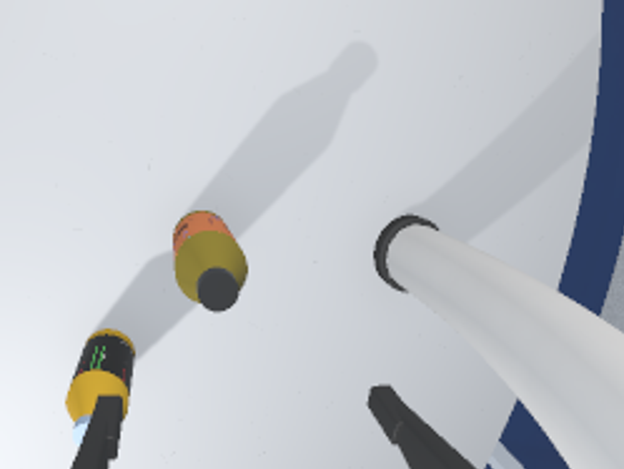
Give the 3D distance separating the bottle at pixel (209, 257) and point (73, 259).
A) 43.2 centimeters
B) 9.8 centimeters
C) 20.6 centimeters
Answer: C)
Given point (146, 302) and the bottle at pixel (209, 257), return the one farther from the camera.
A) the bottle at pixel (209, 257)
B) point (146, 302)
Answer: B)
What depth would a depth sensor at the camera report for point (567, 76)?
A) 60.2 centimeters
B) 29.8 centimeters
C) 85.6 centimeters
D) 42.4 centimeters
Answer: A)
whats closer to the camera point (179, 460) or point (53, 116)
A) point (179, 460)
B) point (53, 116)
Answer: B)
